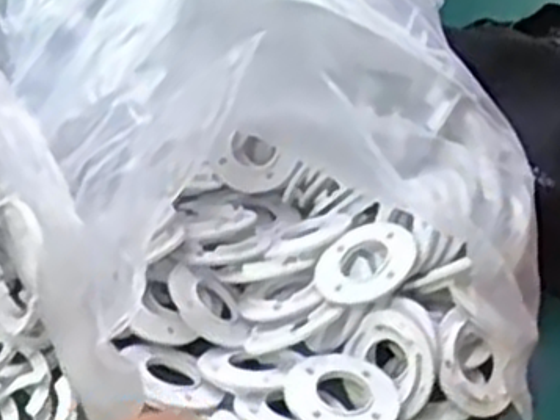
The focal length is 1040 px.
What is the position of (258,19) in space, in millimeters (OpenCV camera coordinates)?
(-10, -83, 448)

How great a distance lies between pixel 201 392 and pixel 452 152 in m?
0.148

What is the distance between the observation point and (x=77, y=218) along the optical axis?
0.377 m

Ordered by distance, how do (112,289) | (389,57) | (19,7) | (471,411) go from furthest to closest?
(19,7) > (389,57) > (471,411) > (112,289)

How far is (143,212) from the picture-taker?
0.395 metres

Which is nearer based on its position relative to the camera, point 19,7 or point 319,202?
point 319,202

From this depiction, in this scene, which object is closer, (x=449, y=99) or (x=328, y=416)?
(x=328, y=416)

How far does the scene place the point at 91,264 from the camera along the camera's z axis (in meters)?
0.378

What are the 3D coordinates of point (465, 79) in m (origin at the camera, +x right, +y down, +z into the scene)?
(0.084, -0.060, 0.469)

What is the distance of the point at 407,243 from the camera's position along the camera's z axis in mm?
438

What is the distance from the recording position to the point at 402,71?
46.1 cm

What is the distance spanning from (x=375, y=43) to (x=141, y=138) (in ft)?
0.379

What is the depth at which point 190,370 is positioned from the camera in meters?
0.431

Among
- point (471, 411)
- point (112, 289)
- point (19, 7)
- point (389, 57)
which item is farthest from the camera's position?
point (19, 7)

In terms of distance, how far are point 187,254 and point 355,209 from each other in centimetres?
8.0

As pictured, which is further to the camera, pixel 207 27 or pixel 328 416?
pixel 207 27

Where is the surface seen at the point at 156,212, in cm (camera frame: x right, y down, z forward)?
(-4.6, 0.1, 39.5)

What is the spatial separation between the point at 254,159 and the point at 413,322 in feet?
0.427

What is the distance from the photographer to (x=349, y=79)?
0.472 meters

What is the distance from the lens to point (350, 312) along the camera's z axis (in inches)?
16.96

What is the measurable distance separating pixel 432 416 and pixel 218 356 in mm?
90

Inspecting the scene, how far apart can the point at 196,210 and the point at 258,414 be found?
12.8cm

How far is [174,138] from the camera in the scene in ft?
1.334
